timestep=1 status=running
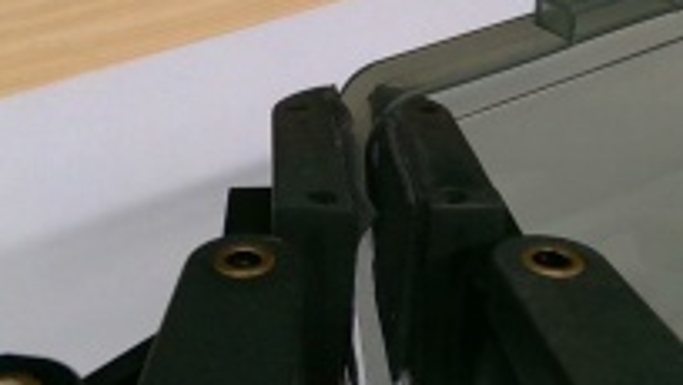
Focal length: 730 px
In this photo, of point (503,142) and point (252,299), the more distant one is point (503,142).
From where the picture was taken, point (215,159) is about 26 cm away.
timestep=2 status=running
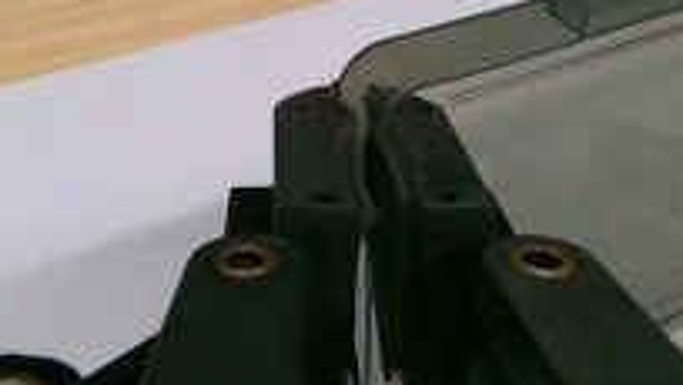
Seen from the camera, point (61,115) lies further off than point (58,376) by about 21 cm.
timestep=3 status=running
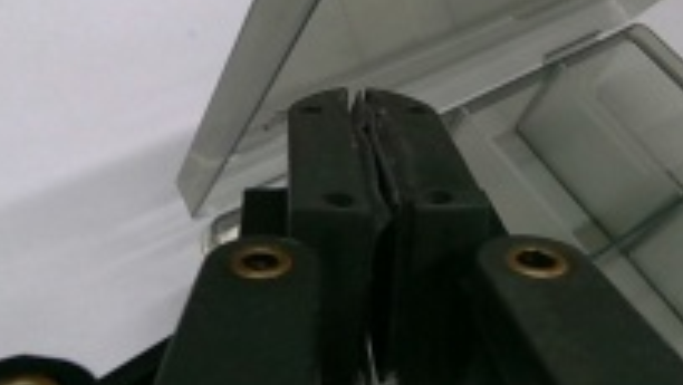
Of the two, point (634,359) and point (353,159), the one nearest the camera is point (634,359).
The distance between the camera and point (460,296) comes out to 8 cm.
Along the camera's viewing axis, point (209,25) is 30 cm out.
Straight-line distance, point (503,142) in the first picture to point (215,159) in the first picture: 15 cm.
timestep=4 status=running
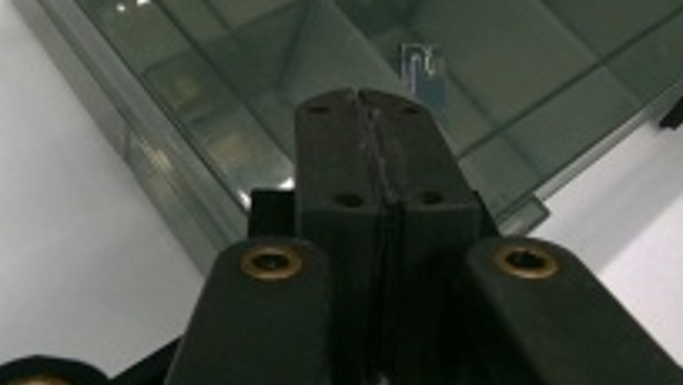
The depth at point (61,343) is 16 cm.
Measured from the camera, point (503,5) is 18 cm away.
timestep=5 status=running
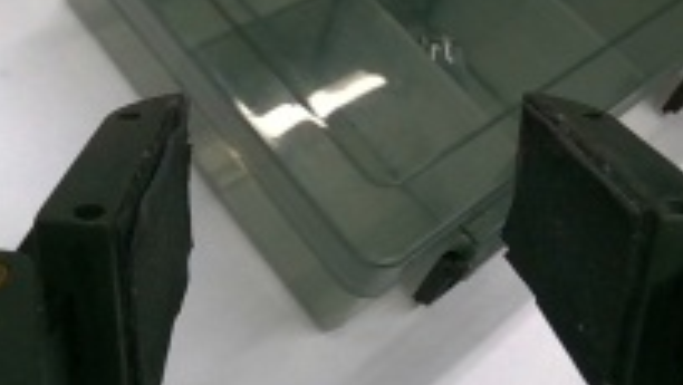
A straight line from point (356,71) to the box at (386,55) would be 1 cm long.
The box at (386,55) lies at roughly 17 cm from the camera.
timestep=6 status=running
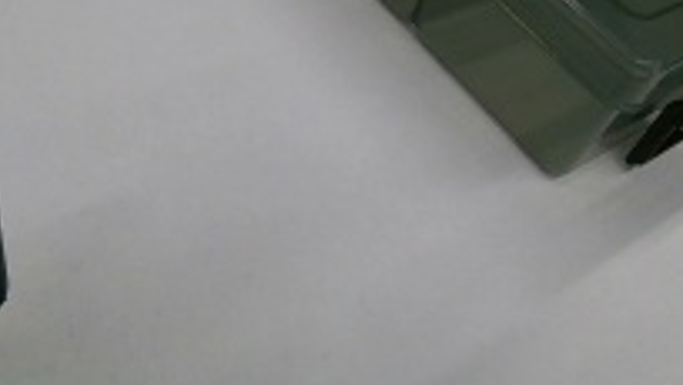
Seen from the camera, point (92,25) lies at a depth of 19 cm.
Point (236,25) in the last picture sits 21 cm from the camera.
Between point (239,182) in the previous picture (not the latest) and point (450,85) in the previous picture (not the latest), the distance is 5 cm.
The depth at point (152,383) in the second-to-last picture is 8 cm.
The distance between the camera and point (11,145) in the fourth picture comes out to 17 cm.
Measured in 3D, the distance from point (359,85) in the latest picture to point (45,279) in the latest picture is 10 cm.
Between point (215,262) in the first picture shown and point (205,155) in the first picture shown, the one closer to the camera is point (215,262) in the first picture shown.
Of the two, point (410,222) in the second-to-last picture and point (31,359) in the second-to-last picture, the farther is point (410,222) in the second-to-last picture.
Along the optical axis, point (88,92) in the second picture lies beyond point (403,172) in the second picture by 20 cm.
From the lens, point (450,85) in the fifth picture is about 17 cm away.
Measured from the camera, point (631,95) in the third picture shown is 29 cm away.
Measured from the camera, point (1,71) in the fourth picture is 18 cm away.
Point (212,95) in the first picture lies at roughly 27 cm from the camera.
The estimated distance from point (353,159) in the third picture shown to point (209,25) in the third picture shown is 23 cm.
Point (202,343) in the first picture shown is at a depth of 6 cm.
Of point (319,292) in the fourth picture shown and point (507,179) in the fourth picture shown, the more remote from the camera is point (507,179) in the fourth picture shown.
